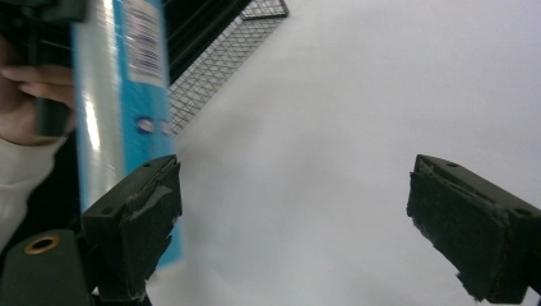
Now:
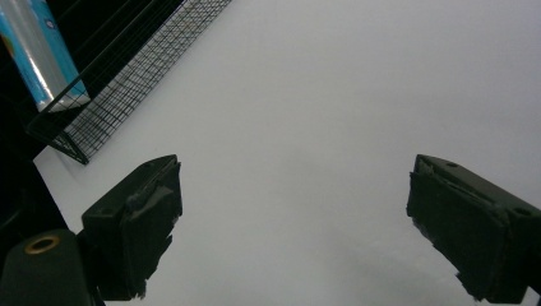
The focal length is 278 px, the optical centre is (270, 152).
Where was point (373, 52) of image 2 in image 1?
[423, 84]
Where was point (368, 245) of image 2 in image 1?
[426, 279]
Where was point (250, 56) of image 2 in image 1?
[296, 83]
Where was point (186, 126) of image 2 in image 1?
[234, 148]
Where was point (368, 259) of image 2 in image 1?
[427, 294]
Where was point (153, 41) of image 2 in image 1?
[199, 64]
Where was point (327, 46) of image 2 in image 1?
[374, 76]
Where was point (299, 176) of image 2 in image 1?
[350, 204]
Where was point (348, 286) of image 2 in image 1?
out of view
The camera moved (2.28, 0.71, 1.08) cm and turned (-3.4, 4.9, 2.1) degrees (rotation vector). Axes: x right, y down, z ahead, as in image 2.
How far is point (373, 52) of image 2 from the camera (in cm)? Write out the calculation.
Same point in image 1: (423, 84)
Lens distortion: small
Without the rotation = (423, 84) rotated by (3.4, -4.9, -2.1) degrees = (393, 64)
Disparity in x = 393 − 373 = 20 px
Pixels from centre = 393 − 270 = 123 px
Depth = (focal length × move right − pixels from centre × move ahead) / disparity = (278 × 2.28 − 123 × 1.08) / 20 = (633.84 − 132.84) / 20 = 501 / 20 = 25.1 cm
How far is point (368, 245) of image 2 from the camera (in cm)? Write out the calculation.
Same point in image 1: (426, 279)
Lens distortion: small
Without the rotation = (426, 279) rotated by (3.4, -4.9, -2.1) degrees = (397, 250)
Disparity in x = 397 − 368 = 29 px
Pixels from centre = 397 − 270 = 127 px
Depth = (focal length × move right − pixels from centre × move ahead) / disparity = (278 × 2.28 − 127 × 1.08) / 29 = (633.84 − 137.16) / 29 = 496.68 / 29 = 17.1 cm
